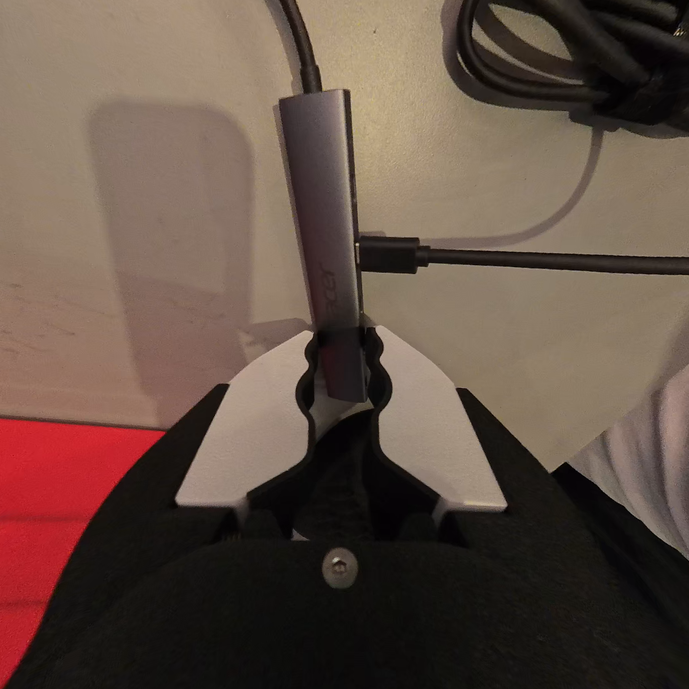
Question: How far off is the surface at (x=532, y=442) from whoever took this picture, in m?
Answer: approx. 0.220 m

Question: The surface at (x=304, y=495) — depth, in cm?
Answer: approx. 7.4 cm

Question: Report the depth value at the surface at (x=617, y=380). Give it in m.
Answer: approx. 0.199 m

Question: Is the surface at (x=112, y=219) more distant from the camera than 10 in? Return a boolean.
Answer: false

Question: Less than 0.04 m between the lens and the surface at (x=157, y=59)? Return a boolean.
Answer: false

